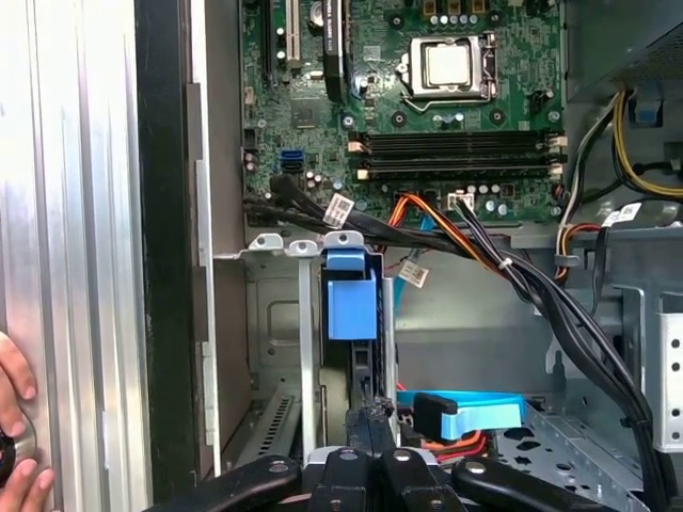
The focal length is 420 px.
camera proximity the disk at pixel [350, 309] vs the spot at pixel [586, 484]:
The disk at pixel [350, 309].
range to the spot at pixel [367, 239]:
0.27 m.
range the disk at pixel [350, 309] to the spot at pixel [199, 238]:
0.07 m.
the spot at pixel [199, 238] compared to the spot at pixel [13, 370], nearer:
The spot at pixel [199, 238].
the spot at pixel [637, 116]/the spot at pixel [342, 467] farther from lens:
The spot at pixel [637, 116].
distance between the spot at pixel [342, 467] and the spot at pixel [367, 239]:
0.17 m.
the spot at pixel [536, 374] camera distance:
0.34 m.
